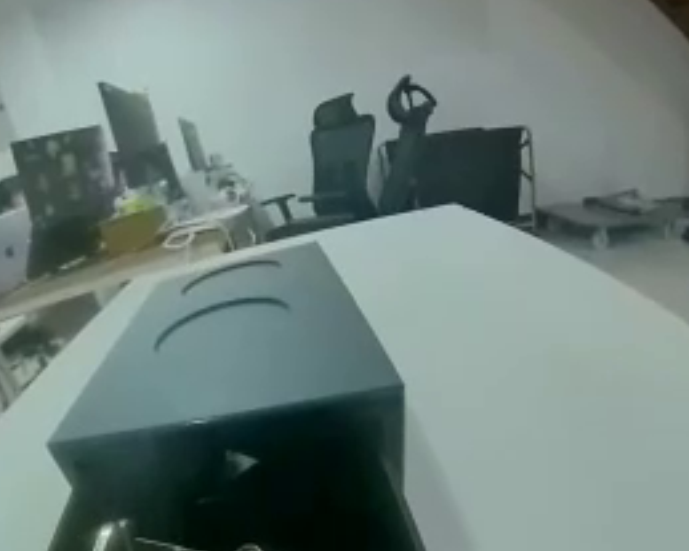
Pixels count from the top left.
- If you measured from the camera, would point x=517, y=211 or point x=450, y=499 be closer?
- Point x=450, y=499
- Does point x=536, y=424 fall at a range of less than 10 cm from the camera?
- No
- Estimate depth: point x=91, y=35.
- 273 cm
